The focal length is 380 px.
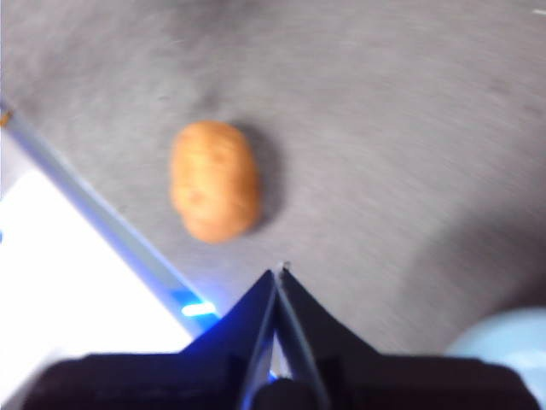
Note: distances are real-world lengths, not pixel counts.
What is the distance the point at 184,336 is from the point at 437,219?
8.45 inches

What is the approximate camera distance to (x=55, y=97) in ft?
1.23

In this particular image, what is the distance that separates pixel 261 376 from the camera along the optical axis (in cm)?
9.7

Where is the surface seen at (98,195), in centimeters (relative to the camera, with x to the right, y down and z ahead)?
(-16.5, -0.8, 35.1)

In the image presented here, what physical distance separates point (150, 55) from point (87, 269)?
20.0cm

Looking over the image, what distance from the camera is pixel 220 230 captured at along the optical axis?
274 millimetres

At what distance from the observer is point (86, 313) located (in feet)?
1.13

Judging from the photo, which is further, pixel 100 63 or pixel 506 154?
pixel 100 63

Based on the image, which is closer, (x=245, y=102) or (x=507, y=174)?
(x=507, y=174)

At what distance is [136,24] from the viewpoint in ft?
1.16

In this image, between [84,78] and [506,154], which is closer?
[506,154]

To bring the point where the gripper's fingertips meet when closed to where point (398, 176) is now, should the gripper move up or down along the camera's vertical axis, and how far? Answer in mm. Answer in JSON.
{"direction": "up", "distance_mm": 45}

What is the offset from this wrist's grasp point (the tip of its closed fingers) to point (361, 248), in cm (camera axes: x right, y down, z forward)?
(5.9, 0.6, 14.3)

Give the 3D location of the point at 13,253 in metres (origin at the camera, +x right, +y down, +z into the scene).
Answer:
(-0.259, 0.048, 0.375)

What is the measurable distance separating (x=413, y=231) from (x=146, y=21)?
0.29 metres

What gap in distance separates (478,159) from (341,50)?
0.414ft

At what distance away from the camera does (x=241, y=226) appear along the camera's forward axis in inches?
10.96

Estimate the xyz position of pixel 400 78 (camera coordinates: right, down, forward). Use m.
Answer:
(0.087, -0.090, 0.277)

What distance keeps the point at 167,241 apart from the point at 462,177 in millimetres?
233

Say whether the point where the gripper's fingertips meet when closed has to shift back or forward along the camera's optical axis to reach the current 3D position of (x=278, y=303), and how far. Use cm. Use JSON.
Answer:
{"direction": "back", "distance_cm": 2.0}

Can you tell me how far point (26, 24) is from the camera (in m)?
0.40

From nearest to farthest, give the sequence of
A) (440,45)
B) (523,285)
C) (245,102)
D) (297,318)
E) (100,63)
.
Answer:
(297,318)
(523,285)
(440,45)
(245,102)
(100,63)

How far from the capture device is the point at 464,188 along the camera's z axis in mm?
259

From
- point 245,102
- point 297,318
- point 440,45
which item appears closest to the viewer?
point 297,318

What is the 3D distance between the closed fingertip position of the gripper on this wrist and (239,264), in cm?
17.7

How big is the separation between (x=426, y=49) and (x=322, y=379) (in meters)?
0.27

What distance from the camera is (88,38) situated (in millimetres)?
369
